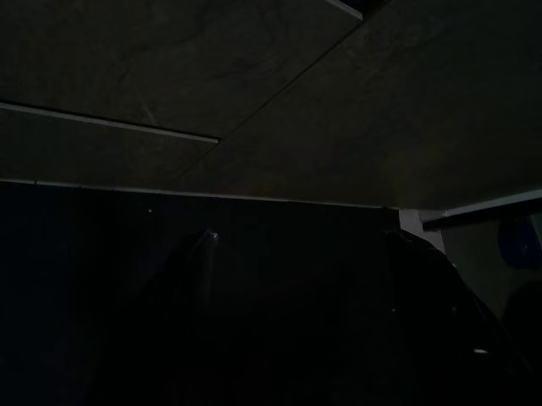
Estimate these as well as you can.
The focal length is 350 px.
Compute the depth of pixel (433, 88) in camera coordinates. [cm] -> about 39.9cm
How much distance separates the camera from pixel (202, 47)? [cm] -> about 29.5cm
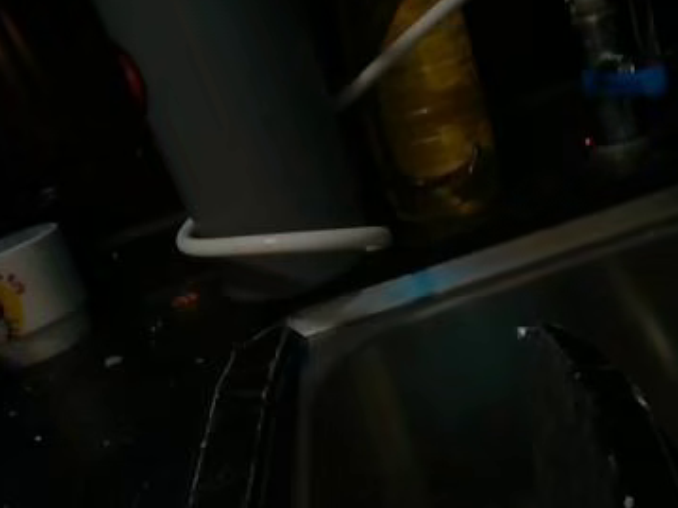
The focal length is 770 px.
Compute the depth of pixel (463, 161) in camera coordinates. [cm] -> about 53.2cm
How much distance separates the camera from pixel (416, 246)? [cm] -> about 50.6cm
